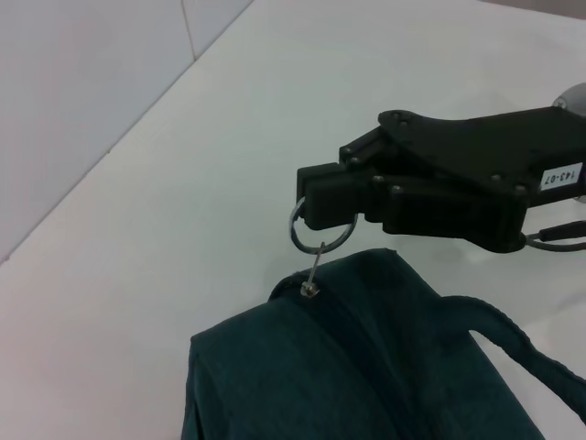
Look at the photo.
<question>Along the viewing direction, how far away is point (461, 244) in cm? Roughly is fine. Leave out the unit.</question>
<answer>44</answer>
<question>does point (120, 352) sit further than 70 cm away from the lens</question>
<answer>No</answer>
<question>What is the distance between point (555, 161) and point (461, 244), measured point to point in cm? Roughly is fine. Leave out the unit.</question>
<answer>19</answer>
